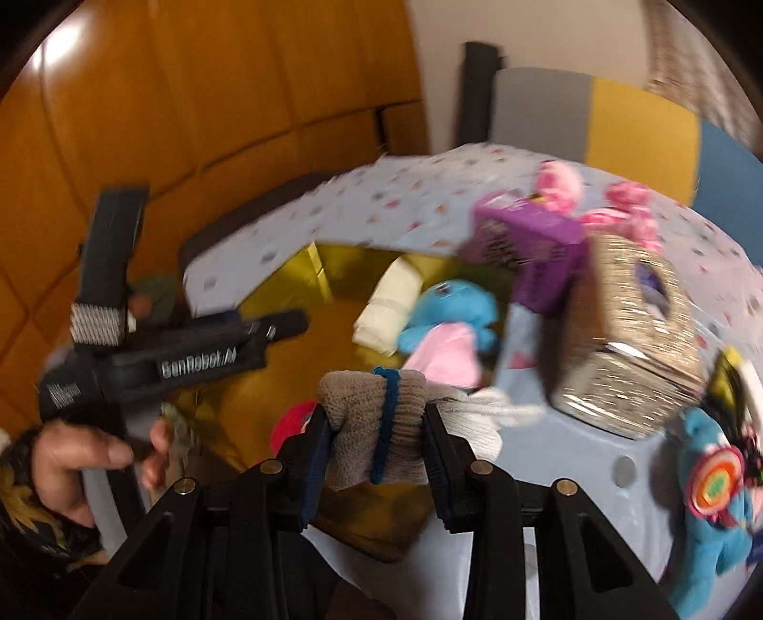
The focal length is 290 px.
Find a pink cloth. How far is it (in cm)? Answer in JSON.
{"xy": [446, 354], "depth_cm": 23.6}
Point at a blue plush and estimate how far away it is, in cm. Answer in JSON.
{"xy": [451, 300], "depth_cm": 24.1}
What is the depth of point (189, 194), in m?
0.703
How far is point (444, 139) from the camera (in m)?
1.257
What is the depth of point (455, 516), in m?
0.063
